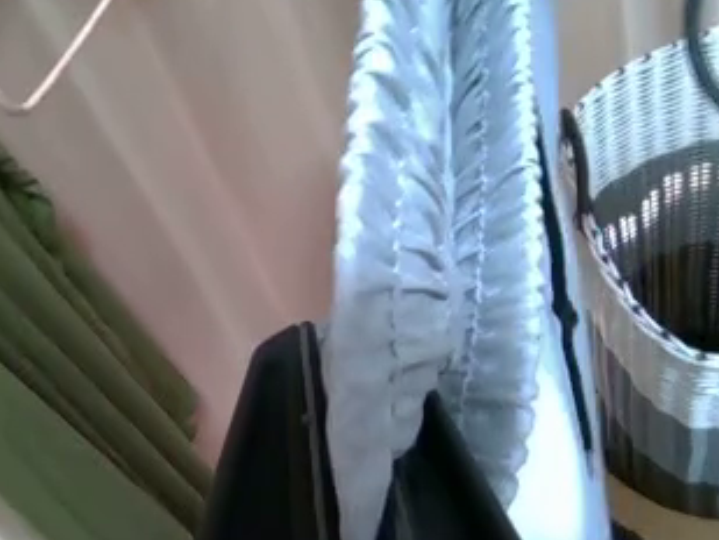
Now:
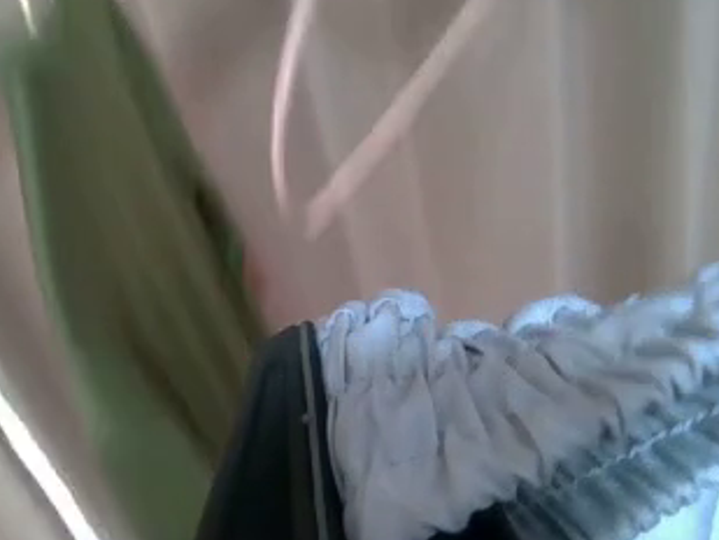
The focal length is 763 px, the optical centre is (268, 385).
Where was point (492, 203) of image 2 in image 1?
[257, 116]
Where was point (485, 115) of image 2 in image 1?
[225, 35]
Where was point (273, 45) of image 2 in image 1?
[7, 8]
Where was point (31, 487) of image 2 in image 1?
out of view
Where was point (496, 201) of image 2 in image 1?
[260, 113]
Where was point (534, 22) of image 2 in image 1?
out of view
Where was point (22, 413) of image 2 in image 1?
out of view
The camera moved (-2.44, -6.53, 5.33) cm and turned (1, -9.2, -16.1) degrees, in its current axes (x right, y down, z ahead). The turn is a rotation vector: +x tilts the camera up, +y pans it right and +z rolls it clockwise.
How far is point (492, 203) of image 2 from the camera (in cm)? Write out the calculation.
In image 1: (257, 116)
Lens distortion: small
Without the rotation = (257, 116) rotated by (-1, 9.2, 16.1) degrees = (453, 151)
Shift in y = 151 − 203 = -52 px
Pixels from centre = 151 − 385 = -234 px
Depth = (focal length × move down − pixels from centre × move ahead) / shift = (763 × (-6.53) − (-234) × 5.33) / (-52) = (-4982.39 − (-1247.22)) / (-52) = -3735.17 / (-52) = 71.8 cm
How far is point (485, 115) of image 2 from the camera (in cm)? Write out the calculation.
In image 1: (225, 35)
Lens distortion: small
Without the rotation = (225, 35) rotated by (-1, 9.2, 16.1) degrees = (444, 65)
Shift in y = 65 − 115 = -50 px
Pixels from centre = 65 − 385 = -320 px
Depth = (focal length × move down − pixels from centre × move ahead) / shift = (763 × (-6.53) − (-320) × 5.33) / (-50) = (-4982.39 − (-1705.6)) / (-50) = -3276.79 / (-50) = 65.5 cm
